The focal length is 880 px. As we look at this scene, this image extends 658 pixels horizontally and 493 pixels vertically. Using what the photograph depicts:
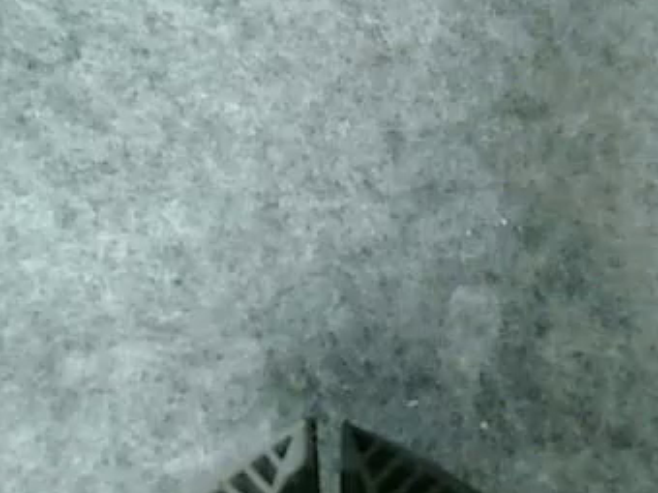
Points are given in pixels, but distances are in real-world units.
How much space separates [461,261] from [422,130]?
0.99 inches

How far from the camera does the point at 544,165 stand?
0.518ft

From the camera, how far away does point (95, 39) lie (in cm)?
16.6

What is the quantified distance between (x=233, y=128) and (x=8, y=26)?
1.76 inches

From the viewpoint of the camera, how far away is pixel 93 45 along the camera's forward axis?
0.166 m

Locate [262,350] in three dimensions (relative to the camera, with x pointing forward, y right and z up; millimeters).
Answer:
(158, -12, -19)

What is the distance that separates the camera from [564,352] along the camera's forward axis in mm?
154

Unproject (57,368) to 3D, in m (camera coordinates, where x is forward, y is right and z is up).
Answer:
(0.160, -0.048, -0.022)

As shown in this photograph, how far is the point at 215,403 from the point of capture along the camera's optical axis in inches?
6.24

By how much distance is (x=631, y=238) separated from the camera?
155mm

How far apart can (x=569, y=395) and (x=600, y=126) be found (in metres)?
0.049

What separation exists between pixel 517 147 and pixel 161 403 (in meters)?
0.079

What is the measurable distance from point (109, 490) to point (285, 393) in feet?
0.116

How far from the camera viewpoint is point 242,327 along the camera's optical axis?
159 mm

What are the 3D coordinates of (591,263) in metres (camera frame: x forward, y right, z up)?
(0.155, 0.047, -0.003)

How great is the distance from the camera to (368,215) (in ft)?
0.523

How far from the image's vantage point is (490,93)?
0.160 meters
